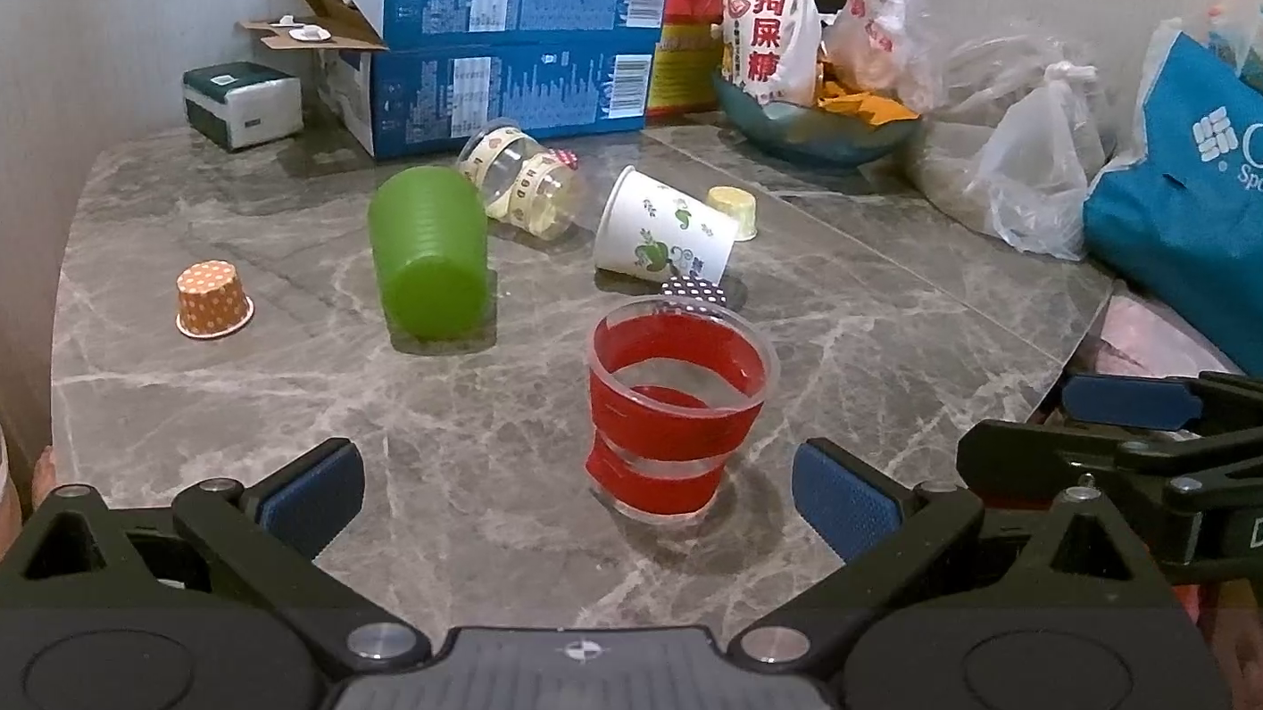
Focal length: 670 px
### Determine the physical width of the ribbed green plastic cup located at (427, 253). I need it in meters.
It's about 0.061 meters across.

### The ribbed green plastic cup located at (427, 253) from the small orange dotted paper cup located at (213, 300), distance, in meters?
Around 0.129 meters.

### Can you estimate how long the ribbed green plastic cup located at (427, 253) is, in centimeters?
Probably 10.8 centimeters.

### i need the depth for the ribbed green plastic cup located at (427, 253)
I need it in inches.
Roughly 13.1 inches from the viewpoint.

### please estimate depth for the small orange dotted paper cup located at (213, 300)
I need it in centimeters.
Looks like 33.2 centimeters.

